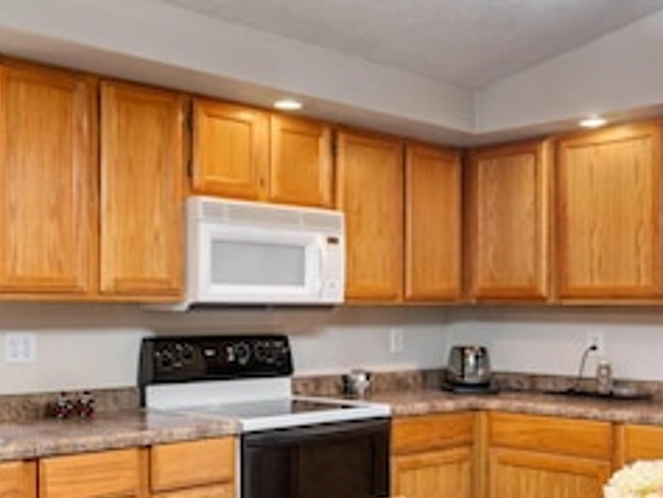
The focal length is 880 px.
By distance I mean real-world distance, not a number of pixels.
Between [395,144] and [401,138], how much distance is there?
6cm

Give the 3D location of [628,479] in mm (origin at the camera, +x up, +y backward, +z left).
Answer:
(-375, -1433, -474)

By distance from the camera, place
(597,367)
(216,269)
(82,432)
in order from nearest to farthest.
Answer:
(82,432), (216,269), (597,367)

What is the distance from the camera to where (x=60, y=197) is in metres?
2.99

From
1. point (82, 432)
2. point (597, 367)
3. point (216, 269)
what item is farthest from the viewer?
point (597, 367)

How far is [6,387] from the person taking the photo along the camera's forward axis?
3106 mm

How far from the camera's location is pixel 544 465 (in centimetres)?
385

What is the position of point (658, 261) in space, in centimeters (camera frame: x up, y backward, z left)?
(-6, -385, -138)

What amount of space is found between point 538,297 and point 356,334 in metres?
0.90

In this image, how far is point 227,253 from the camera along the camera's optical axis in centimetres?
344

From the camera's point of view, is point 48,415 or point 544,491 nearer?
point 48,415

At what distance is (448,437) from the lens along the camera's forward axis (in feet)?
13.0

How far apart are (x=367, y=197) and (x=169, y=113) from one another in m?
1.14

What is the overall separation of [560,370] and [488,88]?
1.45 metres

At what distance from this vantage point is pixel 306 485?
3.27m

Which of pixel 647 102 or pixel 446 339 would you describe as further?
pixel 446 339

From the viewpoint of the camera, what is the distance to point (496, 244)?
175 inches

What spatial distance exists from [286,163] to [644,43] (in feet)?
5.13

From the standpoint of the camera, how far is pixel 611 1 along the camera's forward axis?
12.0 ft

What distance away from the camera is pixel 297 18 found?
11.1 feet

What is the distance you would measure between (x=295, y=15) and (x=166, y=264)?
105cm

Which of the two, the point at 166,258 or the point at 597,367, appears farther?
the point at 597,367

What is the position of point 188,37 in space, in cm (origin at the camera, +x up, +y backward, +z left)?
(74, -317, 52)
